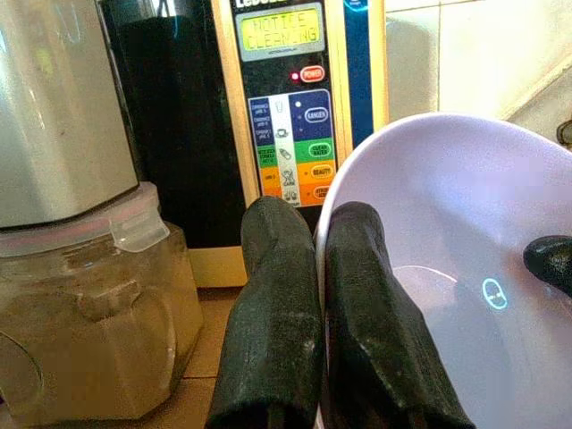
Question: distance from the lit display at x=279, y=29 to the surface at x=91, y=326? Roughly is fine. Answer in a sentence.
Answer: The 3D distance between the lit display at x=279, y=29 and the surface at x=91, y=326 comes to 25cm.

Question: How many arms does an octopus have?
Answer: An octopus has eight arms.

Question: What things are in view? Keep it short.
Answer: Gripper fingers, pale bowl, control-panel machine, clear lidded container, silvery metal object, tiled wall

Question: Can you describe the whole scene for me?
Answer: A dark two-fingered gripper is pinching the rim of a pale lavender bowl on the right. Behind it stands a black and gold machine with a lit yellow-green screen and a column of coloured buttons. On the left, a clear lidded container holding something brownish sits in front of the machine, with a silvery metal object above it.

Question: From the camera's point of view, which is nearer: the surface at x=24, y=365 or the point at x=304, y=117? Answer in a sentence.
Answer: Of the surface at x=24, y=365 and the point at x=304, y=117, nearest the camera position is the surface at x=24, y=365.

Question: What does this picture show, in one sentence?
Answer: It shows a robot gripper holding the edge of a light purple bowl in front of a machine with a lit screen and colourful buttons.

